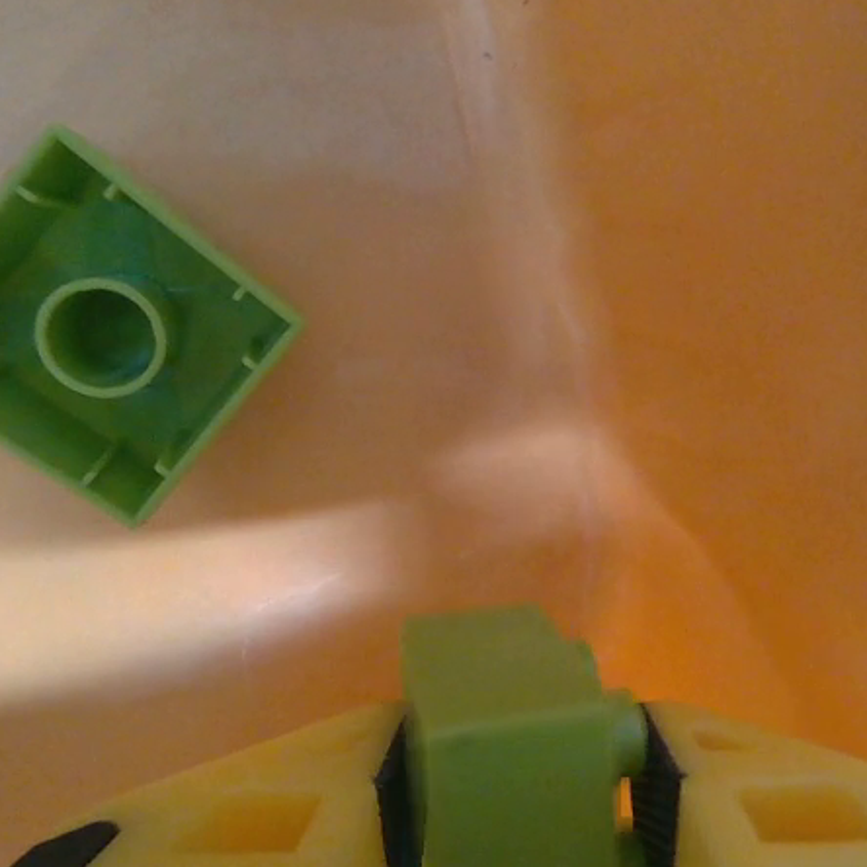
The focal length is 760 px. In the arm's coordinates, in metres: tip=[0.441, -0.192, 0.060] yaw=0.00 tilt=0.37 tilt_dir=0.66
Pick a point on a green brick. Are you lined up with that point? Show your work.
Green brick: at (502, 733)
Where the gripper would land: (528, 736)
Offset right in the picture ≈ -0.008 m
Offset up in the picture ≈ 0.012 m
Picture right, in the arm's axes = (cos(yaw), sin(yaw)) = (cos(0.00), sin(0.00)) = (1.000, 0.000)
Picture up, in the arm's axes = (-sin(yaw), cos(yaw)) = (0.000, 1.000)
Move = offset right · picture right + offset up · picture up = -0.008 · (1.000, 0.000) + 0.012 · (0.000, 1.000) = (-0.008, 0.012) m
New position = tip + move = (0.441, -0.192) + (-0.008, 0.012) = (0.433, -0.180) m
Distance to move = √((-0.008)² + 0.012²) = 0.014 m
Lined up (within 0.02 m)? 0.014 < 0.02, so yes
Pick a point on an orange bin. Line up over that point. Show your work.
Orange bin: at (762, 280)
Where the gripper would land: (528, 736)
Offset right in the picture ≈ 0.027 m
Offset up in the picture ≈ 0.054 m
Picture right, in the arm's axes = (cos(yaw), sin(yaw)) = (cos(0.00), sin(0.00)) = (1.000, 0.000)
Picture up, in the arm's axes = (-sin(yaw), cos(yaw)) = (0.000, 1.000)
Move = offset right · picture right + offset up · picture up = 0.027 · (1.000, 0.000) + 0.054 · (0.000, 1.000) = (0.027, 0.054) m
New position = tip + move = (0.441, -0.192) + (0.027, 0.054) = (0.468, -0.138) m
Distance to move = √(0.027² + 0.054²) = 0.060 m
Lined up before the move (within 0.02 m)? 0.060 ≥ 0.02, so no
